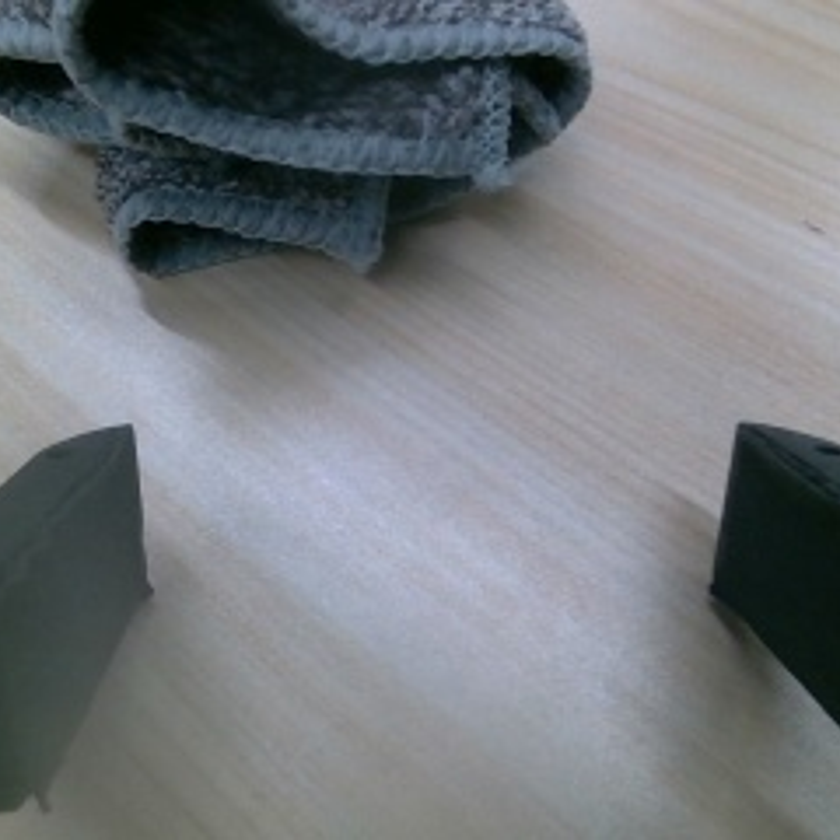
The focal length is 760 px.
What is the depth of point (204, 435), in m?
0.115
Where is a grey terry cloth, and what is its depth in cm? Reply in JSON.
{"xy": [295, 120], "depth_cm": 10.0}
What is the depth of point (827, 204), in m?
0.132
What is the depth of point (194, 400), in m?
0.118
